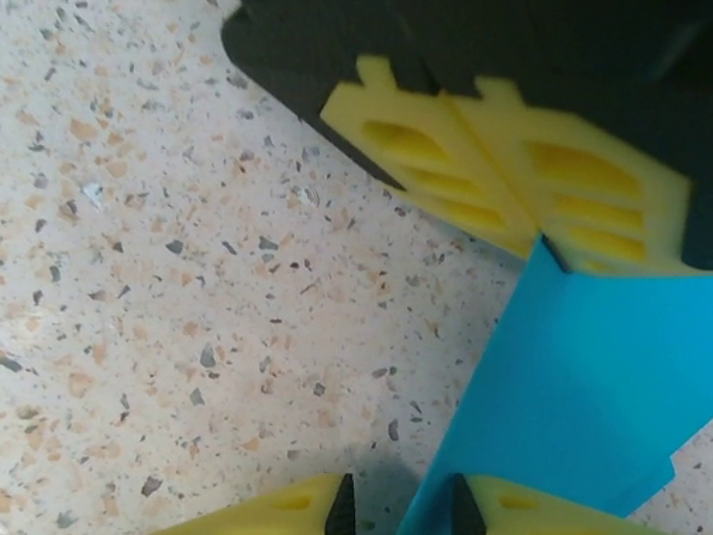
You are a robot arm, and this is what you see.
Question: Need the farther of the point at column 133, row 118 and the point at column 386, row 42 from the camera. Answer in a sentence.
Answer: The point at column 133, row 118 is deeper.

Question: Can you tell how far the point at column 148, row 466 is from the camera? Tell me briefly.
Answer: 0.101 m.

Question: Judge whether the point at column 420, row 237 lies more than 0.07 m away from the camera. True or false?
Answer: True

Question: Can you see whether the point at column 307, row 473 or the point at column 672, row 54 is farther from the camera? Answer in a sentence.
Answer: The point at column 307, row 473 is the more distant one.

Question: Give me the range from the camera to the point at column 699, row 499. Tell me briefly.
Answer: Looks like 0.116 m.

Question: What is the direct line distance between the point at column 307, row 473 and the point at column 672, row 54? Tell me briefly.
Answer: About 0.096 m apart.

